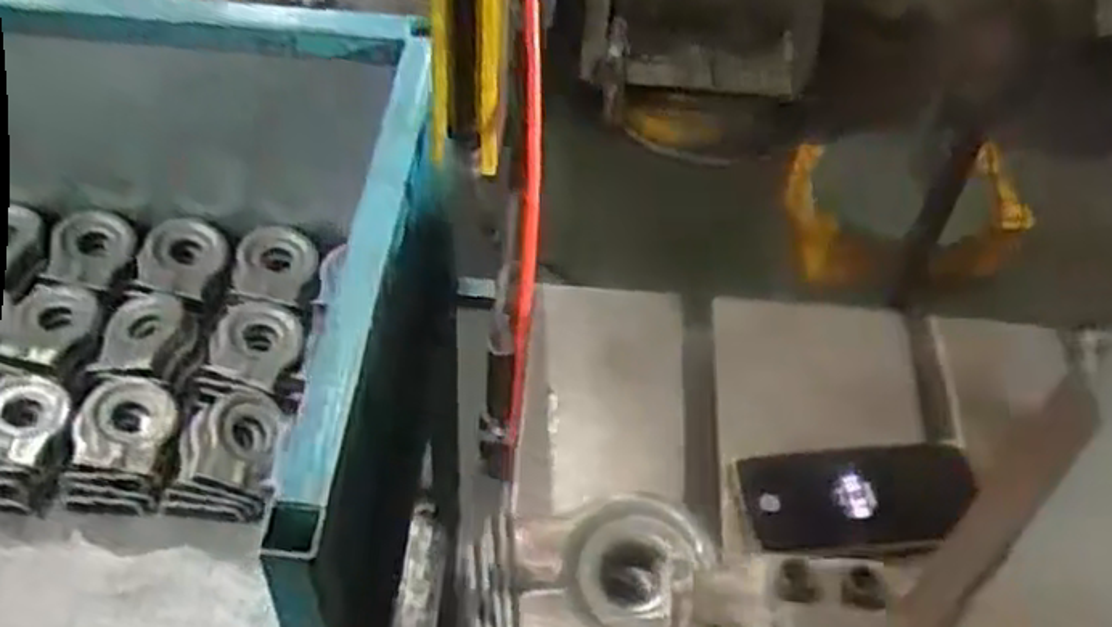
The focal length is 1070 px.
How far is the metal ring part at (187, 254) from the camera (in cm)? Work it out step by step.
Endpoints: (135, 258), (228, 258)
Physical size ≈ 10.8 cm
Apparent size = 228 - 135 = 93 px
Distance = focal length · physical size / apparent size = 1070 · 10.8 / 93 = 124.3 cm
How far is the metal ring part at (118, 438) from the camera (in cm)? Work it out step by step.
Endpoints: (71, 425), (176, 425)
Physical size ≈ 11.0 cm
Apparent size = 176 - 71 = 105 px
Distance = focal length · physical size / apparent size = 1070 · 11.0 / 105 = 112.1 cm
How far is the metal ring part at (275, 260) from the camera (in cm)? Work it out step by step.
Endpoints: (234, 265), (318, 265)
Physical size ≈ 9.9 cm
Apparent size = 318 - 234 = 84 px
Distance = focal length · physical size / apparent size = 1070 · 9.9 / 84 = 126.1 cm
